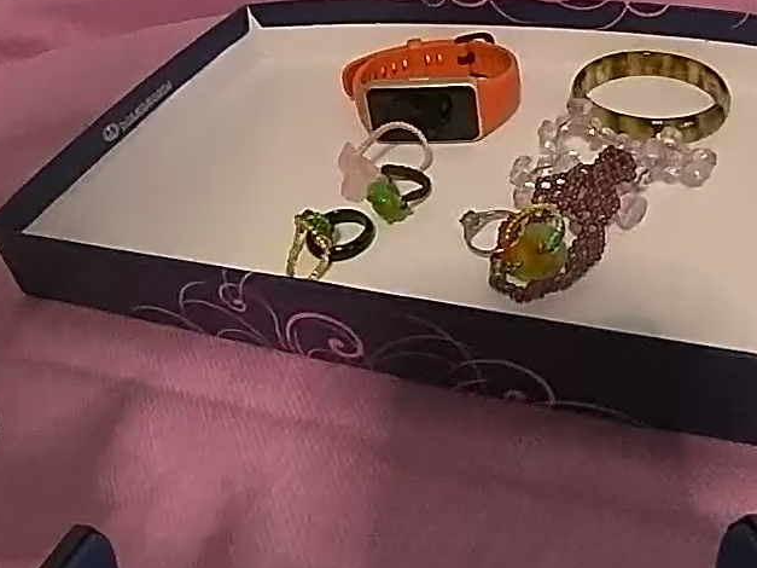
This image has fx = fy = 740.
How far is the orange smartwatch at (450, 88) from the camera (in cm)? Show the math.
Physical size ≈ 6.2 cm
Edge pixels: (352, 98), (519, 82)
Apparent size = √((519 - 352)² + (98 - 82)²) = 168 px
Depth = focal length · physical size / apparent size = 740 · 6.2 / 168 = 27.3 cm
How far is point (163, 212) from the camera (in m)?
0.267
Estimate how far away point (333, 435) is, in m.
0.183
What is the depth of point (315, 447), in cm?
18.1
